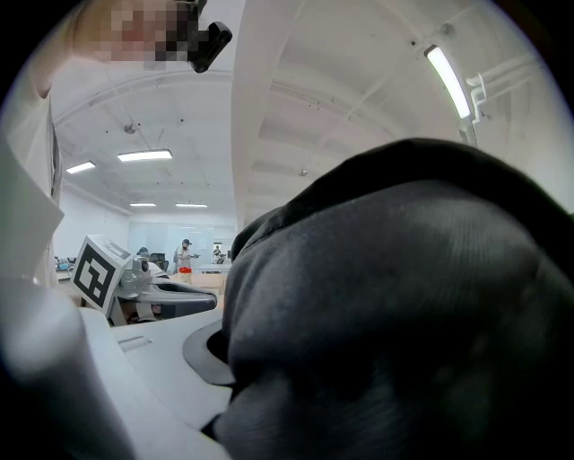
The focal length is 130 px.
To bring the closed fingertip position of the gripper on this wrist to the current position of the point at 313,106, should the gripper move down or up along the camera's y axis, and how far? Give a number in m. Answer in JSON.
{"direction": "up", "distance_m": 2.004}

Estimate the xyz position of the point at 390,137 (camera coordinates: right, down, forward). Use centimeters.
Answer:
(209.7, -192.8, 203.3)

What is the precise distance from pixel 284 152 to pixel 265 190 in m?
2.30

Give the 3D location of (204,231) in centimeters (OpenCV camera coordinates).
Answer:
(-385.2, -1.6, 569.3)

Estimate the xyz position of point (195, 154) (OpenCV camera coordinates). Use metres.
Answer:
(-2.514, -2.130, 3.014)

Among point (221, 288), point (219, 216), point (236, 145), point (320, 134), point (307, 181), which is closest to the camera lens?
point (236, 145)

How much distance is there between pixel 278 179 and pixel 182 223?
4.81 meters

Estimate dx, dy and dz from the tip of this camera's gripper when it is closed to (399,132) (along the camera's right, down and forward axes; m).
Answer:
(2.250, -2.040, 1.780)

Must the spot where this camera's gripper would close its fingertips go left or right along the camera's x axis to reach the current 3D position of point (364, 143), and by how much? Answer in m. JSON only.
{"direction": "right", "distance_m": 1.783}

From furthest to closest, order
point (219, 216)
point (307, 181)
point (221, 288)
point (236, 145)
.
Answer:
point (219, 216) → point (307, 181) → point (221, 288) → point (236, 145)

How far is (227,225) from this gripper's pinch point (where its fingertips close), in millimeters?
6809

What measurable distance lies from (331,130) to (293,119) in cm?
80.6

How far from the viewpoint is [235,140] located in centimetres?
101.1

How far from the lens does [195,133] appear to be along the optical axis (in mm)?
2311

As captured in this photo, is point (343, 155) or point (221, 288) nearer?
point (221, 288)

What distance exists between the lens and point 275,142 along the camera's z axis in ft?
8.95

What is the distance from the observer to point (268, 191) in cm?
527.7

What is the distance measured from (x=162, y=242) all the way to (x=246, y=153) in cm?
651.6

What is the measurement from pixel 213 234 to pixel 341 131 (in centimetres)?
622.7

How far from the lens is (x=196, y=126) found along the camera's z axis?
212.2 cm

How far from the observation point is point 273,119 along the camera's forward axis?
6.856ft

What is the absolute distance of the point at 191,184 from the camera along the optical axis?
4.57 meters

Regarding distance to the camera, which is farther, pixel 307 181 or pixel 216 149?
pixel 307 181

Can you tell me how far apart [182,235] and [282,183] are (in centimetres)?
502.2

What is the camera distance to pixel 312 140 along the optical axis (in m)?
2.66

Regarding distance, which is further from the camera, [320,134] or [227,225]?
[227,225]

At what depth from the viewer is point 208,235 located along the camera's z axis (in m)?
5.75
